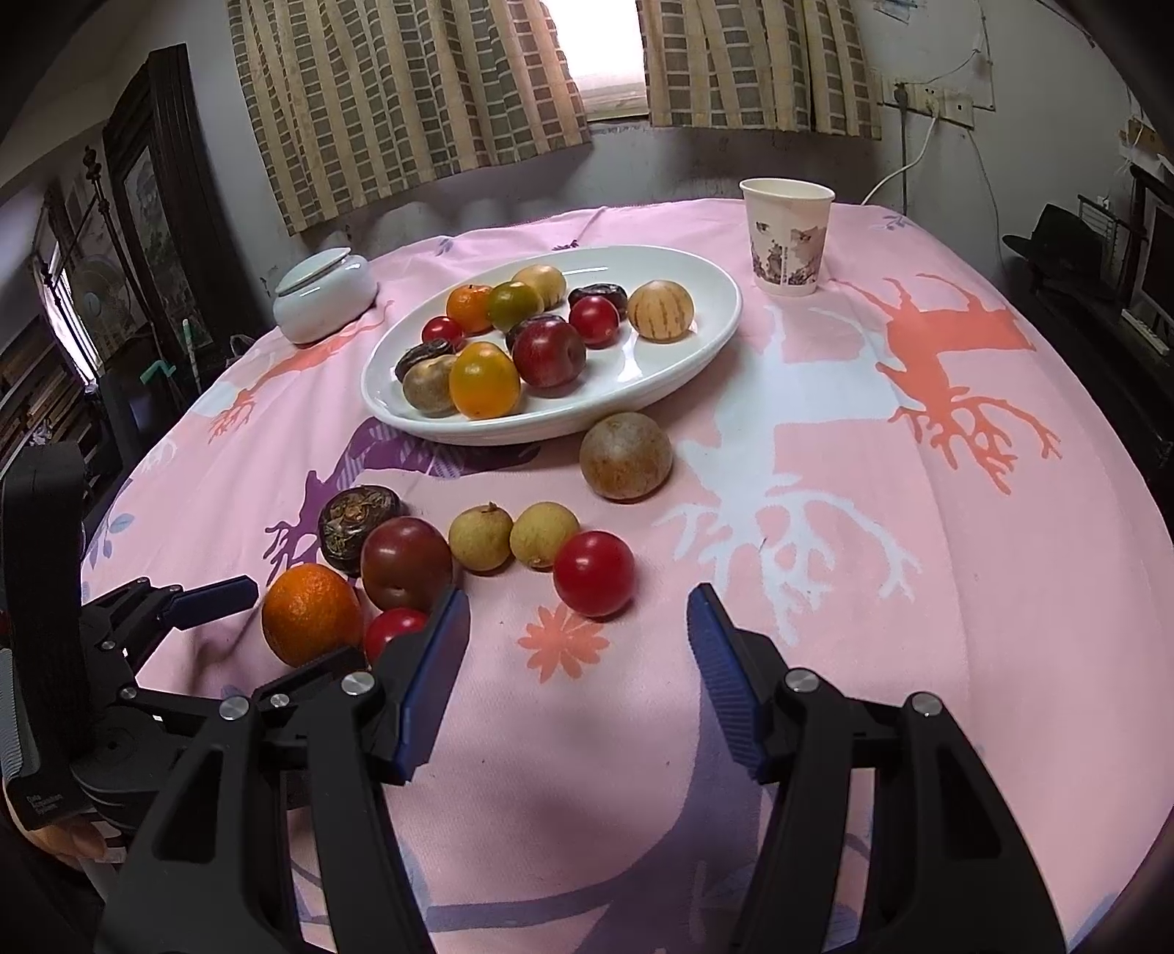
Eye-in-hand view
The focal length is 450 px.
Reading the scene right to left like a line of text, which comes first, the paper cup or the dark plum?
The paper cup
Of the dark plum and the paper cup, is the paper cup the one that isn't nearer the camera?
Yes
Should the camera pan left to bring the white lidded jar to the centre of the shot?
Yes
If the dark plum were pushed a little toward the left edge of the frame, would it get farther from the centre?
Yes
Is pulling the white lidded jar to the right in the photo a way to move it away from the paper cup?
No
